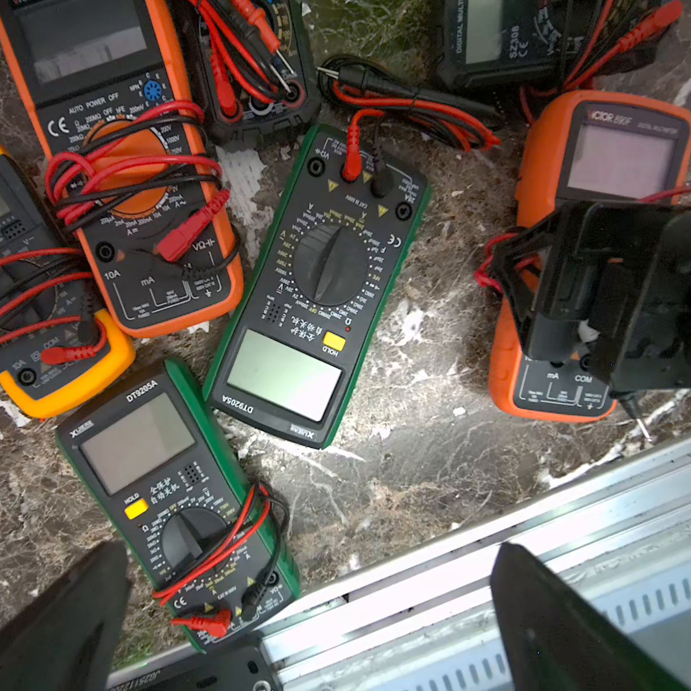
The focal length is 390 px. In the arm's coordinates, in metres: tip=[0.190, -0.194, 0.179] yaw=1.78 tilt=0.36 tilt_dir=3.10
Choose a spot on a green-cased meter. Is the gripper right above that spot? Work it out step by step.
Green-cased meter: at (174, 479)
Going straight down, the gripper lands at: (286, 401)
Gap right in the image ≈ -0.070 m
Gap up in the image ≈ -0.044 m
Image right, in the arm's axes = (cos(yaw), sin(yaw)) = (cos(1.78), sin(1.78)) = (-0.208, 0.978)
Image up, in the arm's axes = (-sin(yaw), cos(yaw)) = (-0.978, -0.208)
Move = gap right × image right + gap up × image up = -0.070 × (-0.208, 0.978) + (-0.044) × (-0.978, -0.208) = (0.058, -0.059) m
Target = tip + move = (0.190, -0.194) + (0.058, -0.059) = (0.248, -0.253) m
Distance to move = √(0.058² + (-0.059)²) = 0.083 m
Lined up (within 0.02 m)? 0.083 ≥ 0.02, so no
